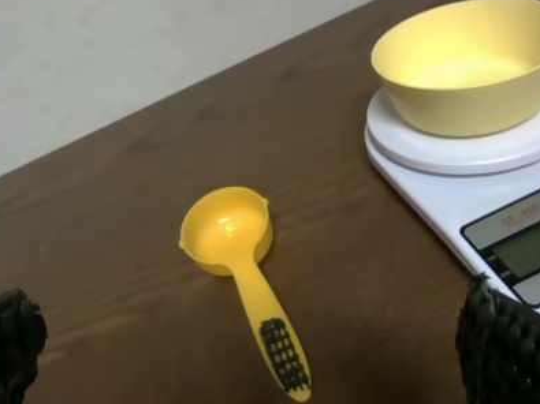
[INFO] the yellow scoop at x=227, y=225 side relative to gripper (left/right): Left
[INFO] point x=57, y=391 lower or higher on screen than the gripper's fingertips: Lower
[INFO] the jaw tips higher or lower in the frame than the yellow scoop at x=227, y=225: Lower
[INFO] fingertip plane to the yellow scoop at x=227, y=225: 19.7 cm
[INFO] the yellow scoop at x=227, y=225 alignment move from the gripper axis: Left: 1.7 cm, then down: 11.3 cm
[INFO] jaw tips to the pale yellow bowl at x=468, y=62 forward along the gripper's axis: 24.7 cm
